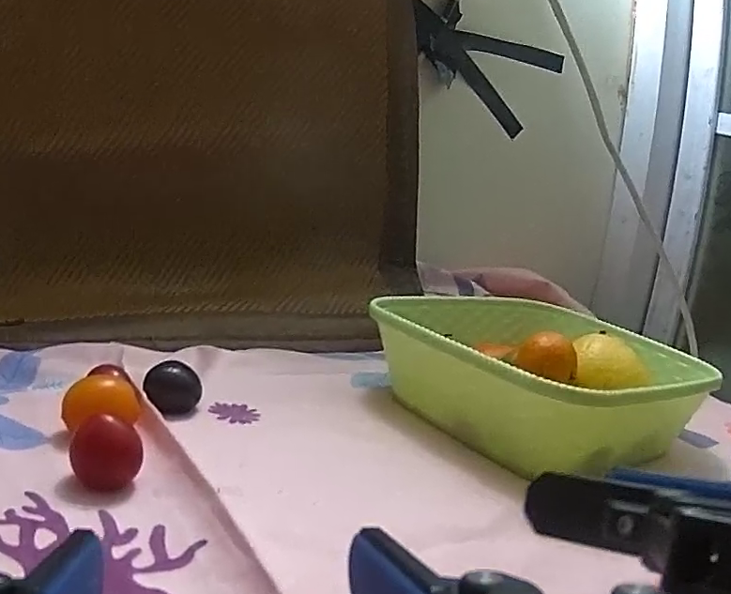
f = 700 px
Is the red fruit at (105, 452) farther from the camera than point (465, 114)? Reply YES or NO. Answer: NO
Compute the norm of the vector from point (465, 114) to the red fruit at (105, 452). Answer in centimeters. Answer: I get 46.8cm.
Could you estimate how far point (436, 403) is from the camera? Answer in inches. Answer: About 14.2in.
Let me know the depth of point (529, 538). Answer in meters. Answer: Around 0.265m.
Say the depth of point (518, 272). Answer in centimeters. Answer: I'd say 65.0cm.
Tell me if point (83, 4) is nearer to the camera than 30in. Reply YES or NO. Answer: YES
